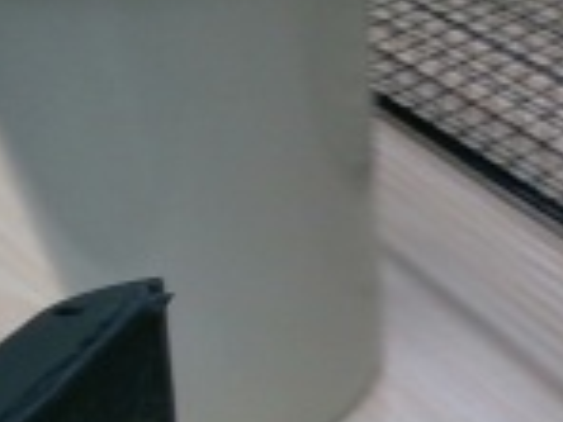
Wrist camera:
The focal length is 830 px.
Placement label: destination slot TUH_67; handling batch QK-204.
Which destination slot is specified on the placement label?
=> The specified destination slot is TUH_67.
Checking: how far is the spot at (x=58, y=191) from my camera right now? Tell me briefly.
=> From where the picture was taken, the spot at (x=58, y=191) is about 16.6 cm away.
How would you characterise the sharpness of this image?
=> The image is noticeably blurry and lacks fine detail.
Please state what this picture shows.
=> The picture shows a close view of a smooth, pale grey, rounded object resembling a tumbler, with black wire mesh behind it and a dark gripper finger in the lower left corner.
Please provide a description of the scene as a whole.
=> A smooth, pale grey, rounded object fills much of the view, and a dark gripper finger is visible at the lower left. Black wire mesh with a dark edge appears at the upper right. The surrounding surfaces are light in colour with a faint grain resembling pale wood.
